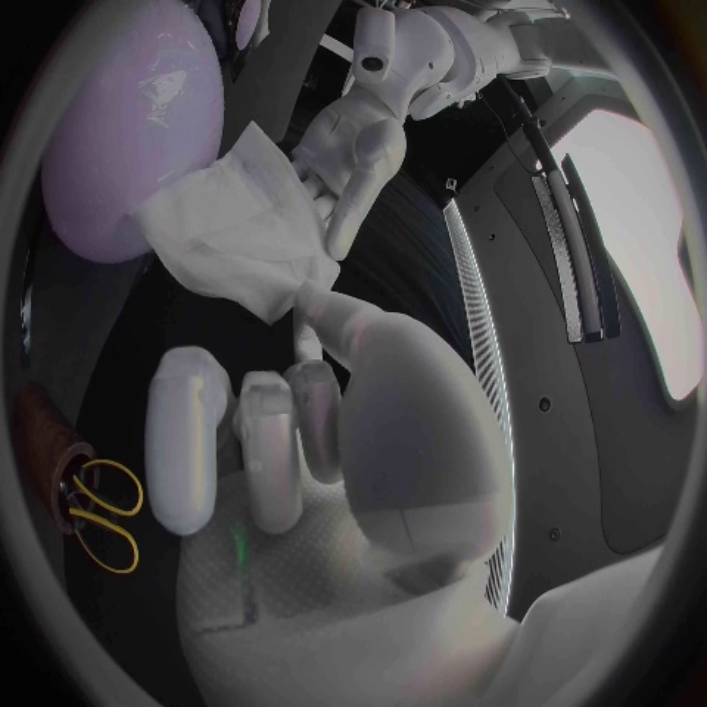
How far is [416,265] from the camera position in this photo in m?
1.372

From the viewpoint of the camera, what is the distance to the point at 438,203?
7.852 feet

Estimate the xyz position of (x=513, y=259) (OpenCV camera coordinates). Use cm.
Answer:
(141.7, -64.0, 127.9)

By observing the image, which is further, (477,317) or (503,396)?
(477,317)

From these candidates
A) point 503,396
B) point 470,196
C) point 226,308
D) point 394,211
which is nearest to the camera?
point 226,308

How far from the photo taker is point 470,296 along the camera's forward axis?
5.332ft

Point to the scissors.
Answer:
[100,516]

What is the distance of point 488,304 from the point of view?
1.442 metres

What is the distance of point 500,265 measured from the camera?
4.604 ft

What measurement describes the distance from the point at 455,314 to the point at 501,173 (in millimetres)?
1627

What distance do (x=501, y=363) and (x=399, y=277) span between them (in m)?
0.921

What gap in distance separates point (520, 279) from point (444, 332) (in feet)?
2.621

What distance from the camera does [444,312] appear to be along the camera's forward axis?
4.593 ft

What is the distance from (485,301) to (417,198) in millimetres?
1269

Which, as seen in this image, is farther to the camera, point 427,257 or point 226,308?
point 427,257

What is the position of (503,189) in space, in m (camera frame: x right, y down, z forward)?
(1.669, -1.415, 1.465)

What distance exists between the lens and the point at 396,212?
59.58 inches

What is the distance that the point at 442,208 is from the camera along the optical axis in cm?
241.5
